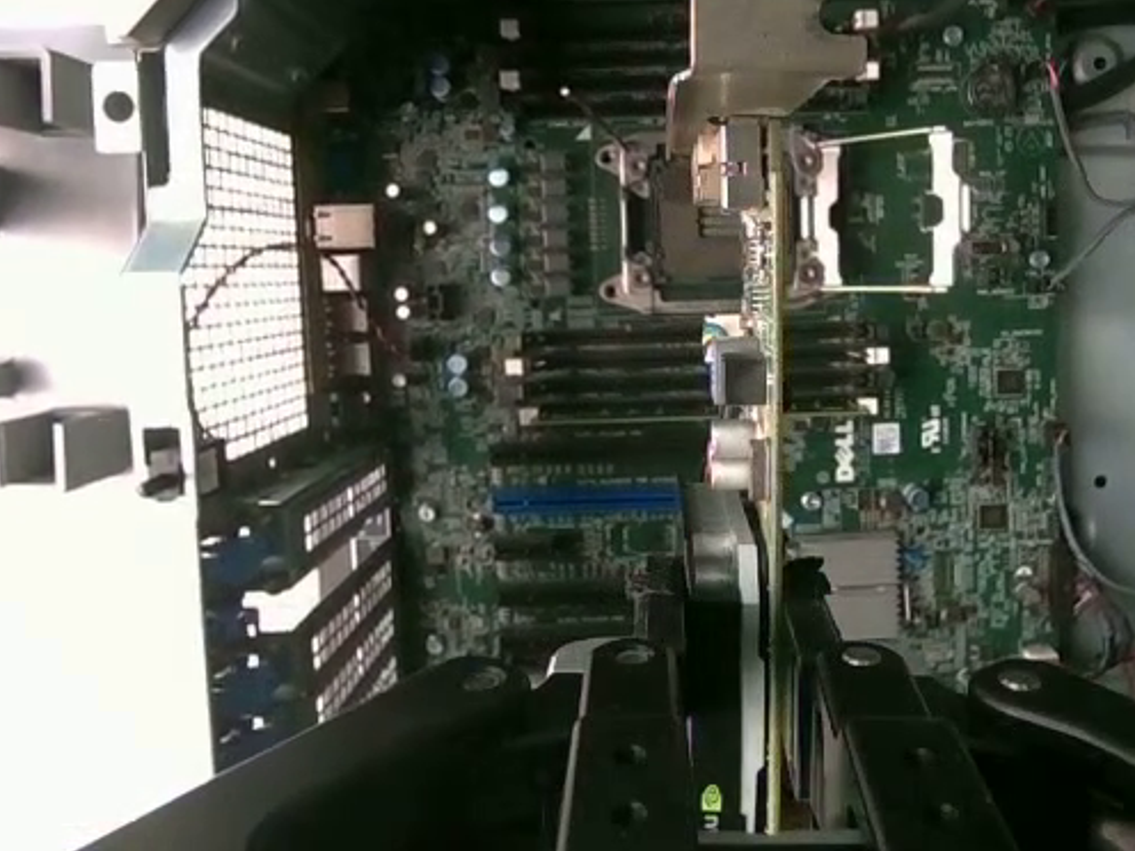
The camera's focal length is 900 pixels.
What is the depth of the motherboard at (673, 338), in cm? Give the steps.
Actual span ≈ 28.1 cm
Endpoints: (392, 338), (1053, 338)
Span in pixels = 1053 - 392 = 661 px
Depth = focal length × actual span / span in pixels = 900 × 28.1 / 661 = 38.3 cm
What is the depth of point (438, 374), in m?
0.38
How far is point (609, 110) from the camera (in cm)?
37.7
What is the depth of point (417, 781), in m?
0.09
